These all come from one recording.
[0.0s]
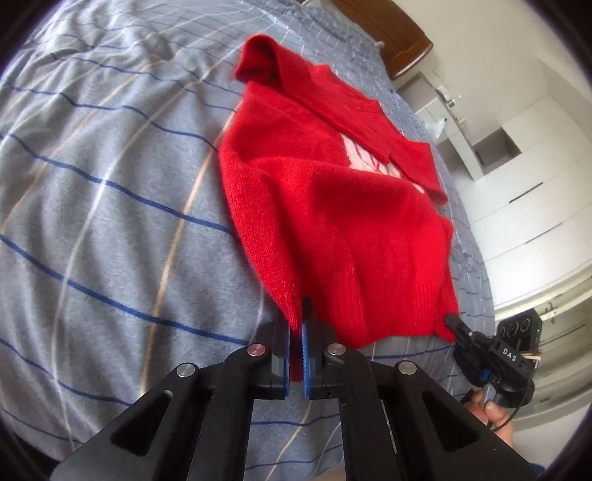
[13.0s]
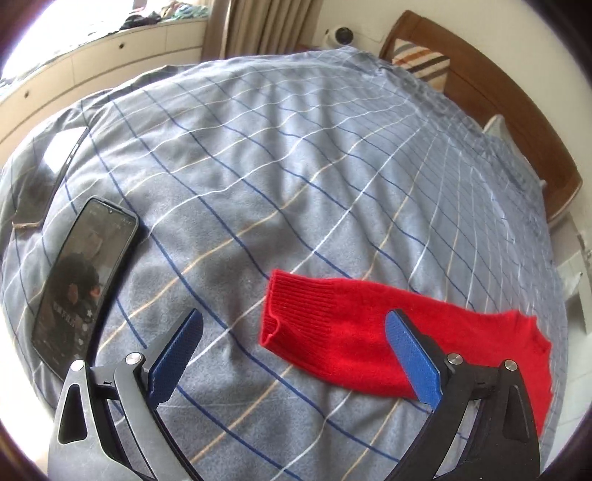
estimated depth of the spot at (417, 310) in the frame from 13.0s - 7.1 inches
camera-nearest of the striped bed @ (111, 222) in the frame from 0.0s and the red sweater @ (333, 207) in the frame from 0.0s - the striped bed
